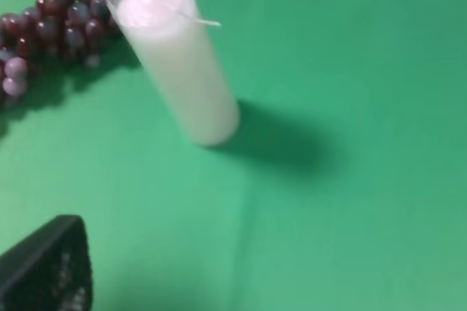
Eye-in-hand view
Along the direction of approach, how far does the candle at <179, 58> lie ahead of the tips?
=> 0.24 m.
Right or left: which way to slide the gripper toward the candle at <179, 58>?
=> Left.
